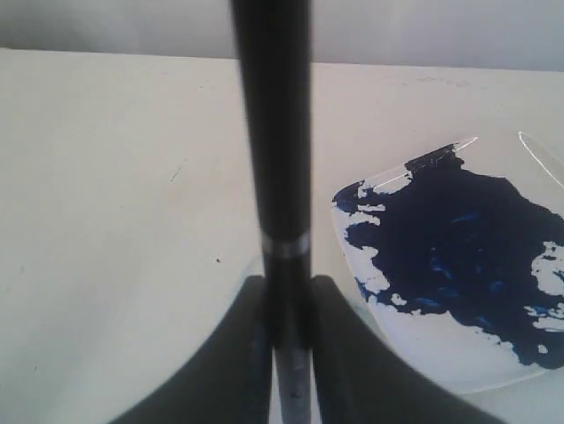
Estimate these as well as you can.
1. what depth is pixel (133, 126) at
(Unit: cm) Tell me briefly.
Estimated at 70.8cm.
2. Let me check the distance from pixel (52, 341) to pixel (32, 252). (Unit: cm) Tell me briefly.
roughly 15.1cm
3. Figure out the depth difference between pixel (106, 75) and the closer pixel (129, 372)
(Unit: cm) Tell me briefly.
Something like 39.7cm.
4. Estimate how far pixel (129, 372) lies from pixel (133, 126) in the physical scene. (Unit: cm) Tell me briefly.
~40.8cm
